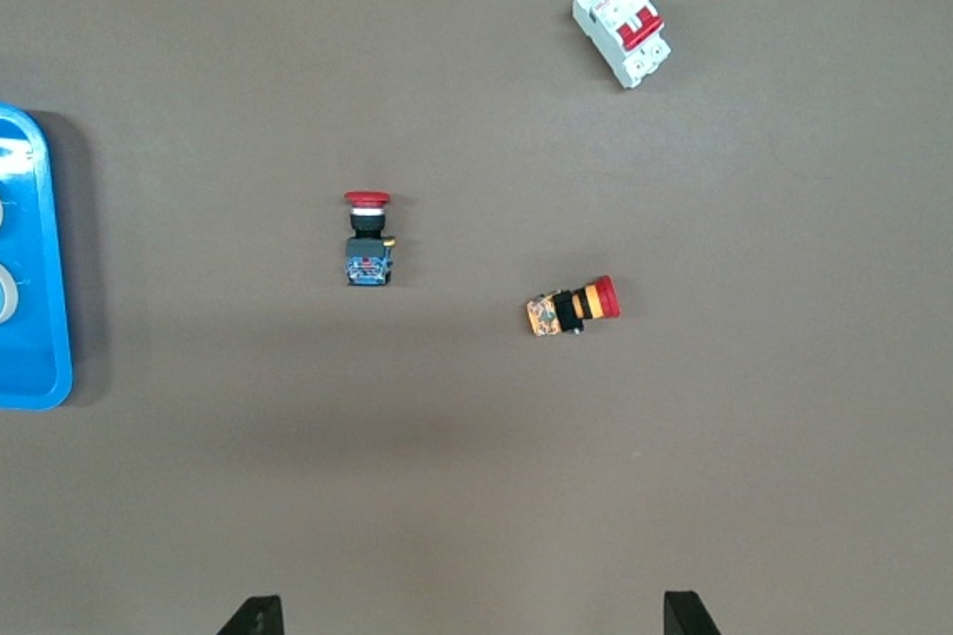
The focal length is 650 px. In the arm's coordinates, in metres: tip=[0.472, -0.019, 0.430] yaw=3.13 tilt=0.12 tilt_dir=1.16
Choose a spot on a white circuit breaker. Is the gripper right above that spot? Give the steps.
White circuit breaker: at (615, 10)
Spot straight below the gripper: (522, 326)
Error right in the image ≈ 0.071 m
Error up in the image ≈ 0.243 m
Image right, in the arm's axes = (cos(yaw), sin(yaw)) = (cos(3.13), sin(3.13)) = (-1.000, 0.012)
Image up, in the arm's axes = (-sin(yaw), cos(yaw)) = (-0.012, -1.000)
Move = error right * image right + error up * image up = 0.071 * (-1.000, 0.012) + 0.243 * (-0.012, -1.000) = (-0.074, -0.242) m
Target = tip + move = (0.472, -0.019) + (-0.074, -0.242) = (0.398, -0.261) m
Length of the move = sqrt((-0.074)^2 + (-0.242)^2) = 0.253 m
Lined up (within 0.02 m)? 0.253 >= 0.02, so no
